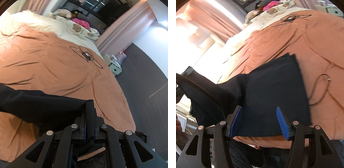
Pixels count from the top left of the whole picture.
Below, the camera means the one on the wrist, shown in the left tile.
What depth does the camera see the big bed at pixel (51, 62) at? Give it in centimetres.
46.1
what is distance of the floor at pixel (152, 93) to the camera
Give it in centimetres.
101.6
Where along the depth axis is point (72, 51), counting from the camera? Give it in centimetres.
66.5
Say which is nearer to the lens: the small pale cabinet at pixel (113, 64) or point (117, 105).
point (117, 105)
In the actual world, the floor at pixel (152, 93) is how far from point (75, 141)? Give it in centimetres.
155.2
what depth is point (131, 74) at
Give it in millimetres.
1462
